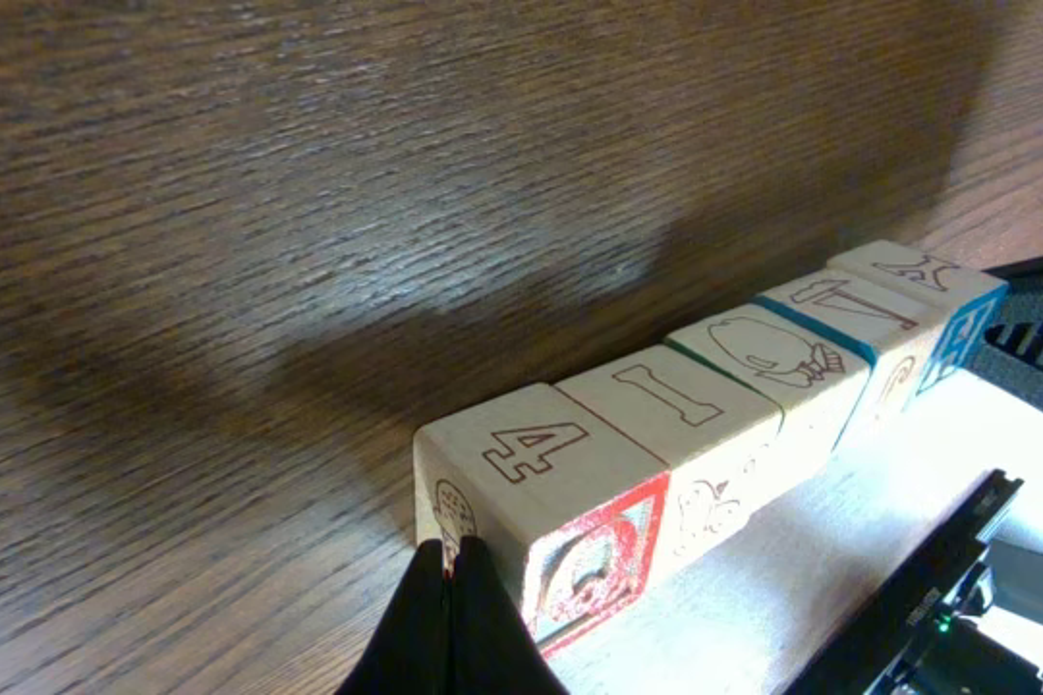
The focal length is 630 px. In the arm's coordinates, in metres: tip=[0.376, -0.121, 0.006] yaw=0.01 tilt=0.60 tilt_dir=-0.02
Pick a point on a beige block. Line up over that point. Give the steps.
Beige block: at (690, 414)
Where the gripper would land: (391, 501)
Error right in the picture ≈ 0.045 m
Error up in the picture ≈ 0.016 m
Picture right, in the arm's axes = (cos(yaw), sin(yaw)) = (cos(0.01), sin(0.01)) = (1.000, 0.010)
Picture up, in the arm's axes = (-sin(yaw), cos(yaw)) = (-0.010, 1.000)
Move = error right × picture right + error up × picture up = 0.045 × (1.000, 0.010) + 0.016 × (-0.010, 1.000) = (0.045, 0.016) m
Goal = tip + move = (0.376, -0.121) + (0.045, 0.016) = (0.421, -0.105) m
Distance to move = √(0.045² + 0.016²) = 0.048 m
Lined up to begin with (within 0.02 m)? 0.048 ≥ 0.02, so no
